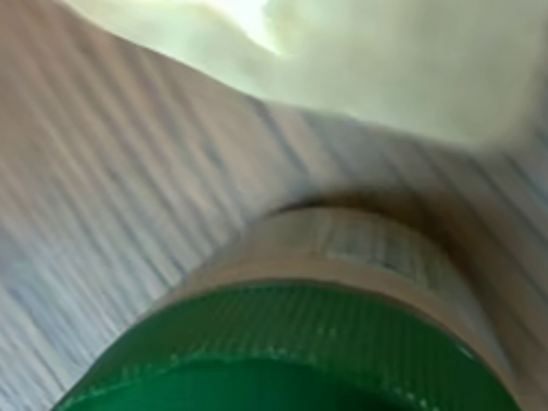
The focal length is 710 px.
Given 30 centimeters, is point (196, 215) nearer the camera than that?
1. No
2. Yes
2.
For this image, determine the depth of point (312, 221).
1. 26 centimeters
2. 7 centimeters
3. 51 centimeters
4. 14 centimeters
4.
Can you tell if point (252, 392) is more than 13 centimeters away from the camera?
1. Yes
2. No
2.
Need depth of point (133, 401) from the camera.
1. 7 centimeters
2. 3 centimeters
3. 13 centimeters
1.
Order point (222, 271) and point (81, 299) by distance to the camera: which is closest?
1. point (81, 299)
2. point (222, 271)
2.
Tell me how far it is between point (196, 215) and point (252, 392).
1. 1 centimeter
2. 4 centimeters
3. 9 centimeters
4. 2 centimeters
3.
Estimate depth: point (319, 358).
1. 27 centimeters
2. 13 centimeters
3. 7 centimeters
3.
For the log: distance between point (81, 299) and point (319, 358)?
1. 11 centimeters
2. 17 centimeters
3. 26 centimeters
1.
